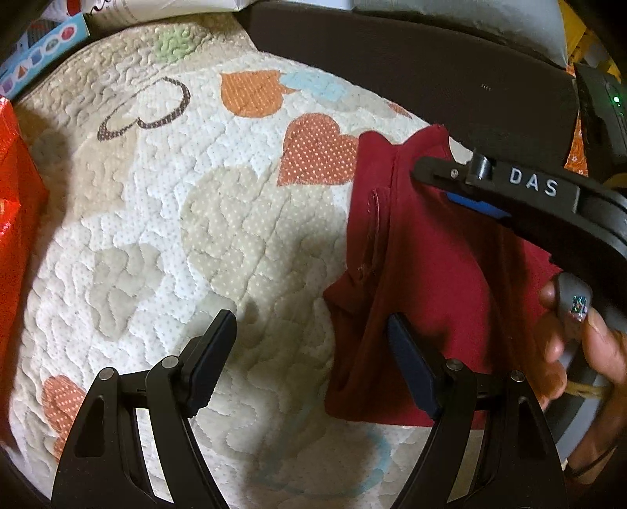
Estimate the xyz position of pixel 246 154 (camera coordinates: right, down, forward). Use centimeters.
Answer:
(-5.1, -8.2, 17.7)

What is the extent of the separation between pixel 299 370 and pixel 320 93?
273mm

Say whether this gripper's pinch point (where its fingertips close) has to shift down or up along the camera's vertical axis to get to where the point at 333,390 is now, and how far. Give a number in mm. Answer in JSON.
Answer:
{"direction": "down", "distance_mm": 44}

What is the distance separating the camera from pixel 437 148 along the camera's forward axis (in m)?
0.17

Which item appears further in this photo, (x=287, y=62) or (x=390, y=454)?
(x=287, y=62)

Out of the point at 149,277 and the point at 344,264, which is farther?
the point at 344,264

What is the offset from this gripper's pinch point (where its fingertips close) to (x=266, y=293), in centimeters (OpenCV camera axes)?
(-2.7, -1.2, 1.7)

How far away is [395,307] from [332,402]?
0.07 m

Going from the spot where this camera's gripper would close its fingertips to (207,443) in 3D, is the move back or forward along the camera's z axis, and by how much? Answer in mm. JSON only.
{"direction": "back", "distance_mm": 29}

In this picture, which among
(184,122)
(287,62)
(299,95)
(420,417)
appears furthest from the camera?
(287,62)

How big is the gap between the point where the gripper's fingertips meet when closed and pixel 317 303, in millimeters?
23

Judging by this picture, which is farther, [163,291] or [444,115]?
[444,115]

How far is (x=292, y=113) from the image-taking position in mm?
203

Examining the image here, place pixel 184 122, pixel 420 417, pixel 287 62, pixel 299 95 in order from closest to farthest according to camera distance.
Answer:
1. pixel 420 417
2. pixel 184 122
3. pixel 299 95
4. pixel 287 62

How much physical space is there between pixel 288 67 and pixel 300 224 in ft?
0.81

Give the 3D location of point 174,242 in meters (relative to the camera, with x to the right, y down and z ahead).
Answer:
(-0.089, -0.009, 0.142)

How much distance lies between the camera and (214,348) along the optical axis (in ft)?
0.29

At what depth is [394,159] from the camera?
0.16 metres

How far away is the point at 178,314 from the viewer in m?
0.13

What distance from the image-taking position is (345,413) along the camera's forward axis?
4.57 inches

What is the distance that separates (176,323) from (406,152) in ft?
0.65

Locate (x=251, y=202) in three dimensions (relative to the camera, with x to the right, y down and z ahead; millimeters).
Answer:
(-41, -39, 166)

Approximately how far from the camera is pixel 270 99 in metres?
0.21

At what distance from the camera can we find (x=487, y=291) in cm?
13.7

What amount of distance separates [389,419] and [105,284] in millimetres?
202

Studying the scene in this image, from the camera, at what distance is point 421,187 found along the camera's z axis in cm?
15.0

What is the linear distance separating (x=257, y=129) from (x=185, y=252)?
12.4 cm
